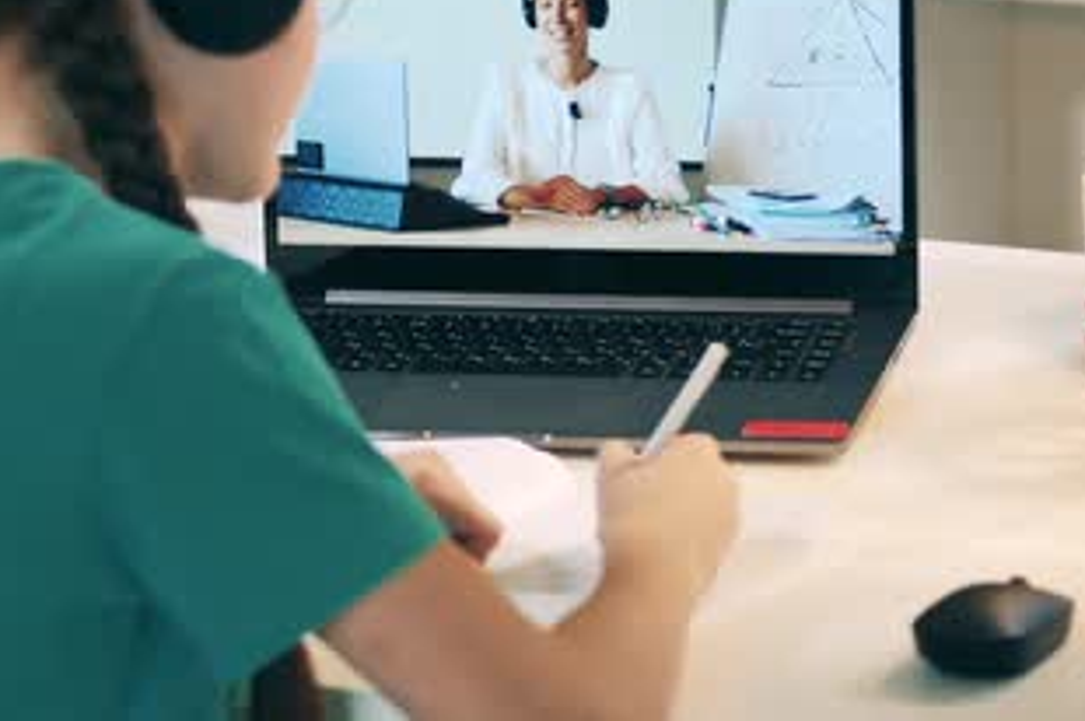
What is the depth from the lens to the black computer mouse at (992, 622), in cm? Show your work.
Opposite edges: (911, 636), (1074, 613)
Physical size parallel to the image plane ~ 7.7 cm
Size in pixels = sqrt((1074 - 911)**2 + (636 - 613)**2) = 165 px
Focal length ~ 4520 px
Depth = focal length * physical size / size in pixels = 4520 * 7.7 / 165 = 210.9 cm
